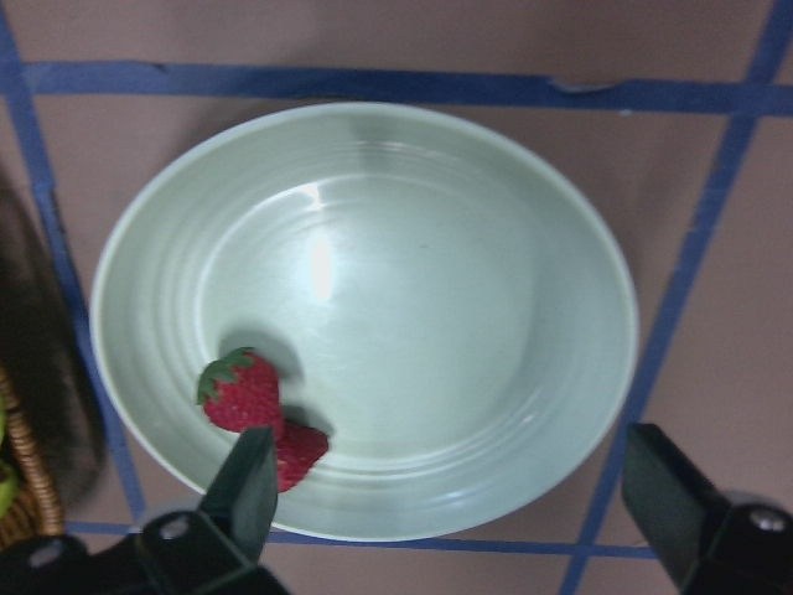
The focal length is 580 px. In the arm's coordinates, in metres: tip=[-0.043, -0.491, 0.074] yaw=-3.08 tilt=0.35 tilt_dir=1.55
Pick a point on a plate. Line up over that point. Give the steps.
Plate: at (434, 291)
Spot straight below the gripper: (445, 298)
Gap right in the image ~ -0.004 m
Gap up in the image ~ 0.002 m
Image right, in the arm's axes = (cos(yaw), sin(yaw)) = (cos(-3.08), sin(-3.08)) = (-0.998, -0.062)
Image up, in the arm's axes = (-sin(yaw), cos(yaw)) = (0.062, -0.998)
Move = gap right * image right + gap up * image up = -0.004 * (-0.998, -0.062) + 0.002 * (0.062, -0.998) = (0.004, -0.002) m
Target = tip + move = (-0.043, -0.491) + (0.004, -0.002) = (-0.039, -0.493) m
Length of the move = sqrt(0.004**2 + (-0.002)**2) = 0.004 m
Already lined up (within 0.02 m)? 0.004 < 0.02, so yes
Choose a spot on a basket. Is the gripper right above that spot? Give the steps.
Basket: at (34, 515)
Spot straight below the gripper: (445, 298)
Gap right in the image ~ -0.185 m
Gap up in the image ~ -0.102 m
Image right, in the arm's axes = (cos(yaw), sin(yaw)) = (cos(-3.08), sin(-3.08)) = (-0.998, -0.062)
Image up, in the arm's axes = (-sin(yaw), cos(yaw)) = (0.062, -0.998)
Move = gap right * image right + gap up * image up = -0.185 * (-0.998, -0.062) + (-0.102) * (0.062, -0.998) = (0.178, 0.113) m
Target = tip + move = (-0.043, -0.491) + (0.178, 0.113) = (0.135, -0.378) m
Length of the move = sqrt(0.178**2 + 0.113**2) = 0.211 m
Lined up (within 0.02 m)? 0.211 >= 0.02, so no
